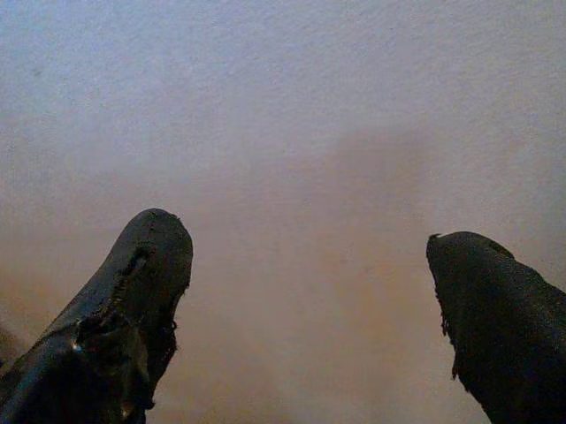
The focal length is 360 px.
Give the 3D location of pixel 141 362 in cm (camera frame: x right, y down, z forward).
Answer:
(-2.7, 2.9, 6.7)

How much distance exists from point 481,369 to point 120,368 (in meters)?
0.073

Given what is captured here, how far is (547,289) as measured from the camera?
6.8cm

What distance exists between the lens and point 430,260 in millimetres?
103

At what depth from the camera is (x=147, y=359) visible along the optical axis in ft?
0.227

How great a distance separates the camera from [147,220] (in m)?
0.089

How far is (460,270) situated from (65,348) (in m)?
0.082

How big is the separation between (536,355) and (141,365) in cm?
7.1

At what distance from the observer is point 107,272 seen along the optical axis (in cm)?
7.0

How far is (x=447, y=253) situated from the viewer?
9.1 centimetres

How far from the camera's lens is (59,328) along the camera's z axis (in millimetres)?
59

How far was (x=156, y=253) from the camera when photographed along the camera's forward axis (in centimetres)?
7.8

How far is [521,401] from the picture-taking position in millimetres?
65

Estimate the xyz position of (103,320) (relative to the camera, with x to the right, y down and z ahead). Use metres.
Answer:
(-0.031, 0.019, 0.061)

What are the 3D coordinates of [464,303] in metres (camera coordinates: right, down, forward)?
(0.042, 0.022, 0.083)

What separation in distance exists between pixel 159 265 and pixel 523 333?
0.237ft
